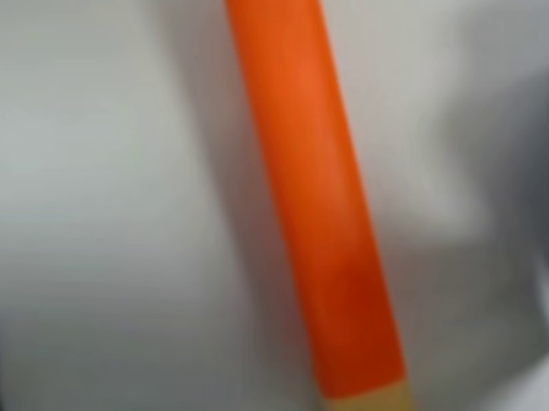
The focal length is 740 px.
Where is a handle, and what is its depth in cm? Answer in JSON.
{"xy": [305, 180], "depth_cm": 11.2}
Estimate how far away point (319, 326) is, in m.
0.12
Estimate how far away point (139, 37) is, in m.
0.12
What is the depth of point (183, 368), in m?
0.12
